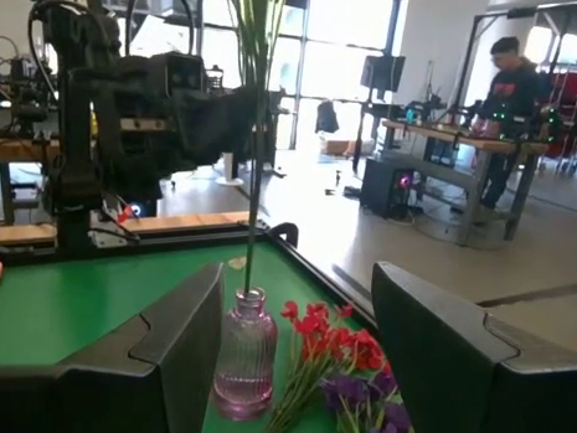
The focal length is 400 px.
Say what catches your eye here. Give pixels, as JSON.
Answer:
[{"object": "thin stem", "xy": [254, 184]}, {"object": "small pink glass vase", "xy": [246, 355]}]

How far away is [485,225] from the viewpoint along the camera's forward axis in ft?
11.464

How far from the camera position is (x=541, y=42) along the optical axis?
4017 millimetres

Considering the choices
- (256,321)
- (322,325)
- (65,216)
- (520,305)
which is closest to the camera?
(256,321)

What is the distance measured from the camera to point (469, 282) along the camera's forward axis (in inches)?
98.29

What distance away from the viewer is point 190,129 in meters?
0.329

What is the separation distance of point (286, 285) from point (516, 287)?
2.393 metres

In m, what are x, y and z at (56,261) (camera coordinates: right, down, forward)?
(-0.337, 0.065, 0.565)

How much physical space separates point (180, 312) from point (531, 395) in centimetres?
5.6

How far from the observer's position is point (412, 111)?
3.240 meters

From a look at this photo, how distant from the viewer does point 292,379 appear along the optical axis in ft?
1.382

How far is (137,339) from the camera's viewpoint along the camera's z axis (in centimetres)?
6.4

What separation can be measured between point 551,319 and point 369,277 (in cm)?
98.7

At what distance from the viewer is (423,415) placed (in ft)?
0.267

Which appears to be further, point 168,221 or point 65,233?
point 168,221

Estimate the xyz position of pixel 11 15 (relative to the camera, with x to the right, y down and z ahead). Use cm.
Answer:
(-168.2, -122.1, 233.1)

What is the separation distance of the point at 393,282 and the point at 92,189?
0.580 metres

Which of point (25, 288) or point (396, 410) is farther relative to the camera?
point (25, 288)
